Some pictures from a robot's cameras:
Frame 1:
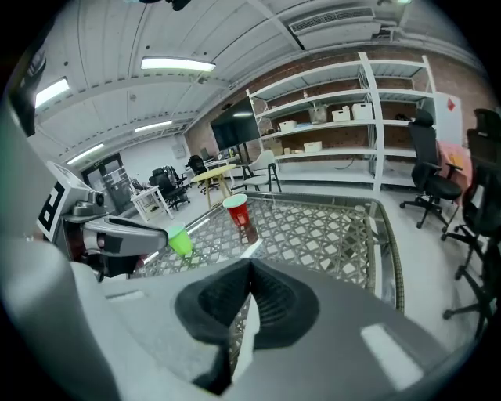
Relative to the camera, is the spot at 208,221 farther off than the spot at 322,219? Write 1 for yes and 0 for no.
1
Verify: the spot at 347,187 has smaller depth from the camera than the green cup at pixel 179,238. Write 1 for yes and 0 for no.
0
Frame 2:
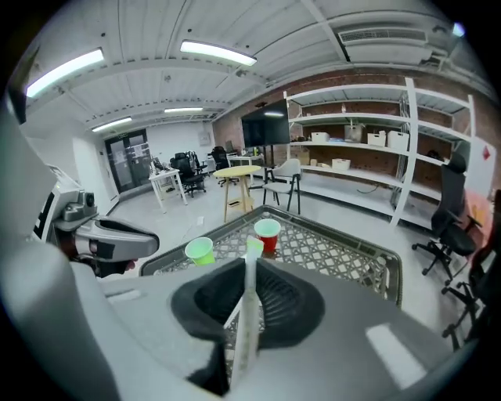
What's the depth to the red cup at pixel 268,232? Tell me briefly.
Roughly 13.1 inches from the viewpoint.
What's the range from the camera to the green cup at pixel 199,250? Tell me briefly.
Around 12.3 inches.
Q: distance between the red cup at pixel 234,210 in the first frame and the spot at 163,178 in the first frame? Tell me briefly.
Around 133.6 inches.
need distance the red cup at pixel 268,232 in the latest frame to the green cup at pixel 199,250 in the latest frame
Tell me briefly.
approx 8.2 inches
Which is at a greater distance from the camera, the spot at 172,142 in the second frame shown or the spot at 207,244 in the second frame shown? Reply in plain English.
The spot at 172,142 in the second frame shown, I'd say.
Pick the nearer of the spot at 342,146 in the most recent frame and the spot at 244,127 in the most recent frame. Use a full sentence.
Pretty sure it's the spot at 342,146 in the most recent frame.
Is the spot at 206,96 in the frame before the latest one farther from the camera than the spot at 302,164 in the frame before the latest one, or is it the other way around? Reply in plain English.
The spot at 206,96 in the frame before the latest one, I'd say.
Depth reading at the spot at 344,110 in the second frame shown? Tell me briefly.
I'd estimate 50.4 inches.
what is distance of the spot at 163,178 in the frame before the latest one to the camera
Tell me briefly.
Its depth is about 107.8 inches.
